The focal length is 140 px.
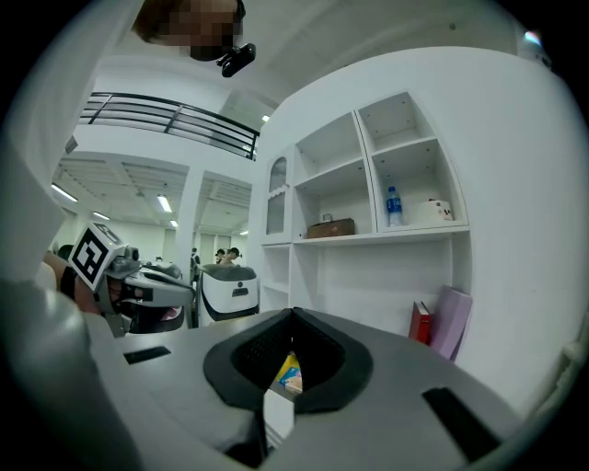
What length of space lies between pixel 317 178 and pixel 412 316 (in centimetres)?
76.8

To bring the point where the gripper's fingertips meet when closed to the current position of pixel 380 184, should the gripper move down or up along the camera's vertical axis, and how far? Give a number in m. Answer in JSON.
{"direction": "up", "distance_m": 0.269}

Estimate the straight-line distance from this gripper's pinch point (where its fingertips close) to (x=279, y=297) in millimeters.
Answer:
872

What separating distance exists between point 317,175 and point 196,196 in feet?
5.975

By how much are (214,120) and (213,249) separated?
3.911 m

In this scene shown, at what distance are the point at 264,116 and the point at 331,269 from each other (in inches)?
172.23

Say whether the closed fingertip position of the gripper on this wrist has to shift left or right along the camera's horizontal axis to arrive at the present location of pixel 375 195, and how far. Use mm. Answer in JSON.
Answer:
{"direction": "right", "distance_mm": 292}

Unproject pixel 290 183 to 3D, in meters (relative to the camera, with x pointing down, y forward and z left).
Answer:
(-0.301, 0.767, 0.027)

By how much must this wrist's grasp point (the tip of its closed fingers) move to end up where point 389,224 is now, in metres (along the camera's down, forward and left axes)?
(-0.107, 0.452, -0.436)

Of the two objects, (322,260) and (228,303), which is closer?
(322,260)

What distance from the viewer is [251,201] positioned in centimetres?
204.5

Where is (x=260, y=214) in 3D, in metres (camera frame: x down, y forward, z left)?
(-0.274, 1.759, 0.444)

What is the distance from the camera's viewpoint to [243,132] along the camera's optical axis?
257.4cm

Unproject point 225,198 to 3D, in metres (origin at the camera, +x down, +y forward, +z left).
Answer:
(-0.890, 3.019, 1.631)

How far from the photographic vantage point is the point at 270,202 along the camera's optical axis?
2.962 ft

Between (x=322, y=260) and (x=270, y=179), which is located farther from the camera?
(x=270, y=179)

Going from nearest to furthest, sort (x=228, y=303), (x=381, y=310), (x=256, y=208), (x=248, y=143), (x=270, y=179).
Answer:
(x=381, y=310) < (x=270, y=179) < (x=228, y=303) < (x=256, y=208) < (x=248, y=143)

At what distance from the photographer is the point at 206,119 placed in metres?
2.013

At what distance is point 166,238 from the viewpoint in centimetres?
384.9

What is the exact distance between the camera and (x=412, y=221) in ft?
1.415

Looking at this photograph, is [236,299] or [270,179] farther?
[236,299]

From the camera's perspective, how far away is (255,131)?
2630mm

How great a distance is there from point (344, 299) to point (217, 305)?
1.026m

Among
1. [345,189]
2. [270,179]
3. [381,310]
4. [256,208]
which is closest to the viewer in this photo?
[381,310]

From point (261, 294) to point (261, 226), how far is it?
456 mm

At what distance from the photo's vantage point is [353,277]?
0.710m

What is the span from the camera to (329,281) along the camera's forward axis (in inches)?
32.16
